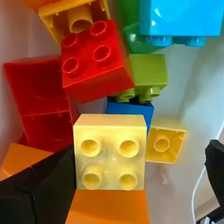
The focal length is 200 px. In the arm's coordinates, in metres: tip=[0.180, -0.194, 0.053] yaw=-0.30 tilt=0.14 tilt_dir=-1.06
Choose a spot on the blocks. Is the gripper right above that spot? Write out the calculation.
Blocks: pixel (109, 152)
Going straight down, the gripper lands at: (142, 149)
Offset right in the picture ≈ -0.018 m
Offset up in the picture ≈ 0.011 m
Picture right, in the arm's axes = (cos(yaw), sin(yaw)) = (cos(-0.30), sin(-0.30)) = (0.955, -0.296)
Picture up, in the arm's axes = (-sin(yaw), cos(yaw)) = (0.296, 0.955)
Move = offset right * picture right + offset up * picture up = -0.018 * (0.955, -0.296) + 0.011 * (0.296, 0.955) = (-0.014, 0.016) m
Target = tip + move = (0.180, -0.194) + (-0.014, 0.016) = (0.166, -0.178) m
Distance to move = sqrt((-0.014)^2 + 0.016^2) = 0.021 m
Lined up (within 0.02 m)? 0.021 >= 0.02, so no
